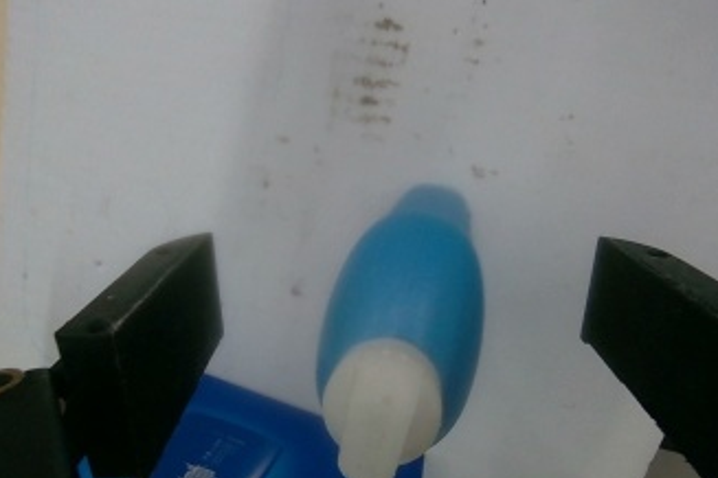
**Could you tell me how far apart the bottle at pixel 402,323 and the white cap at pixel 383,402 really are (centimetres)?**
2.5cm.

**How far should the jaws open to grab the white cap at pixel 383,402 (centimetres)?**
3.2cm.

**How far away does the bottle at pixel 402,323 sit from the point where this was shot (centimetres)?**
14.0cm.

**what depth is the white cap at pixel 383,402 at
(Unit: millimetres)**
123mm.

